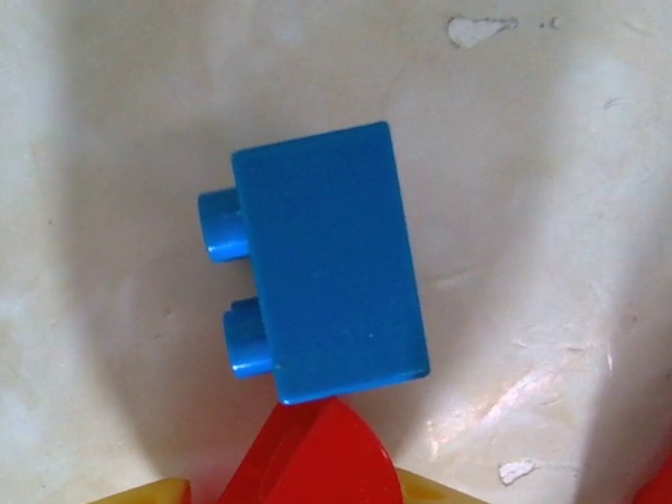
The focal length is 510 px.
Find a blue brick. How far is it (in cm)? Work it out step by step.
Pixel: (333, 323)
Edge pixels: (288, 142), (338, 394)
Span in the image = sqrt((338 - 288)^2 + (394 - 142)^2) = 257 px
Real span: about 3.1 cm
Distance = focal length * real span / span in the image = 510 * 3.1 / 257 = 6.2 cm
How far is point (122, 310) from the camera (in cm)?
9.3
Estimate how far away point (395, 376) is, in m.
0.06
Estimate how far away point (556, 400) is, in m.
0.10
